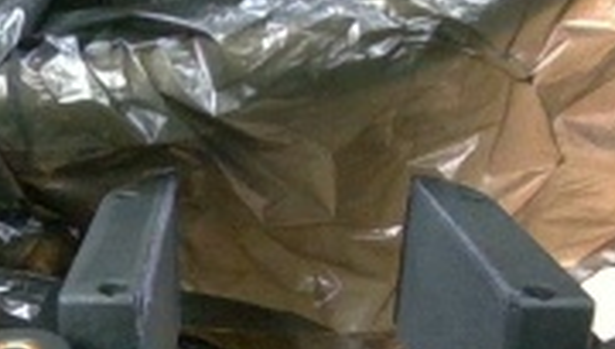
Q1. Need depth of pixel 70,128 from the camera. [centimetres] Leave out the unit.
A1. 9.3

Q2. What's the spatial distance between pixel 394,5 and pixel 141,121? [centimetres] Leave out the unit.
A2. 3.4

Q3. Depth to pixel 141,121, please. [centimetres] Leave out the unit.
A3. 9.3

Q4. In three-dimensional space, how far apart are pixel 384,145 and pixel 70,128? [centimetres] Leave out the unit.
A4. 4.2

